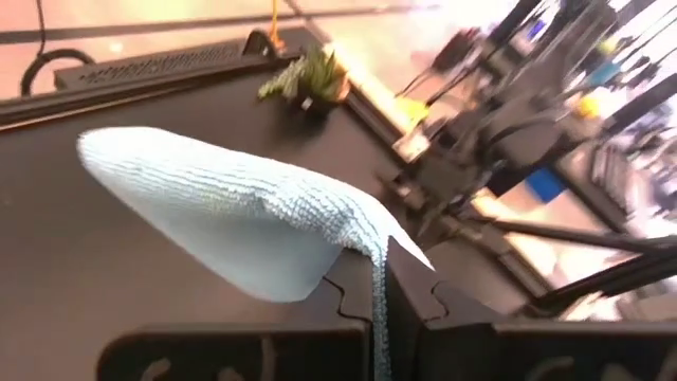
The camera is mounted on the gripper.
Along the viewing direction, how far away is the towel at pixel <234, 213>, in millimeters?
116mm.

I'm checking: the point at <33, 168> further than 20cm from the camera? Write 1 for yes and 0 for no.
1

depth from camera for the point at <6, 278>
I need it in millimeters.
309mm.

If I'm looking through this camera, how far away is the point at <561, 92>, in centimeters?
42.1cm.

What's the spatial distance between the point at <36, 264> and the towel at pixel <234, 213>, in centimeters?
33.7cm.

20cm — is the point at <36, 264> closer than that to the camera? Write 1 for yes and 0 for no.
0

